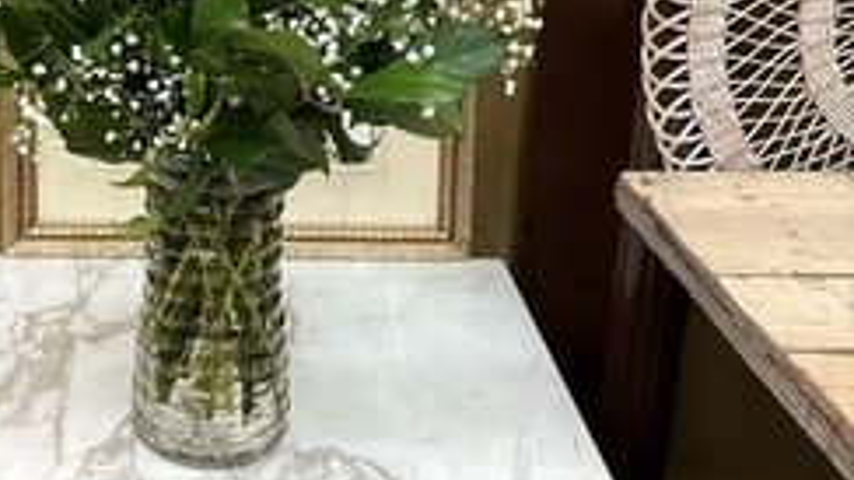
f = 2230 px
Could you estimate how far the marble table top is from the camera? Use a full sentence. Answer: In this image, the depth of the marble table top is roughly 1.46 meters.
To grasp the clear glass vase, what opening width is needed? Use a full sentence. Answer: The clear glass vase measures 0.09 meters across.
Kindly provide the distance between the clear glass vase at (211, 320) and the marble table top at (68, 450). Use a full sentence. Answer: The clear glass vase at (211, 320) and the marble table top at (68, 450) are 0.15 meters apart.
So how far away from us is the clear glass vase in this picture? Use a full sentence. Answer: The clear glass vase is at a depth of 1.40 meters.
